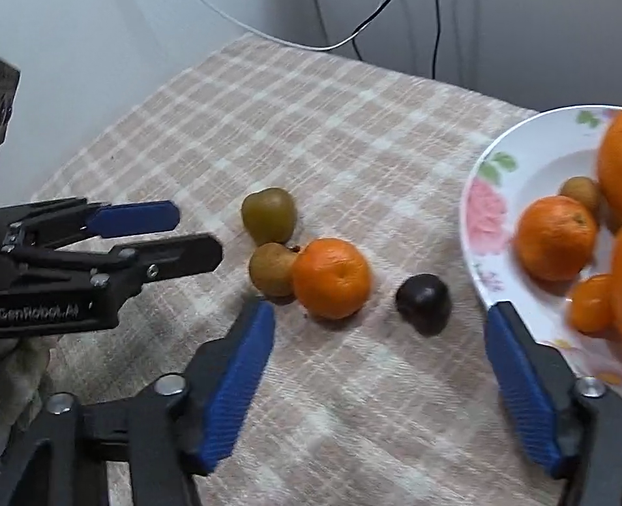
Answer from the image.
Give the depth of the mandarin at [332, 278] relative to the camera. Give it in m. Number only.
0.175
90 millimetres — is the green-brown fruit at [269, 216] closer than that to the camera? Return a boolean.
false
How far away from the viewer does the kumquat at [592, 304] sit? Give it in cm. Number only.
13.2
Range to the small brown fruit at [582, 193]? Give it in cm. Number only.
15.5
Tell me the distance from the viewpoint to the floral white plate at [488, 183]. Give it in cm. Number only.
17.8
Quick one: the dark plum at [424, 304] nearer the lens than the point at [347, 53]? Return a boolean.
true
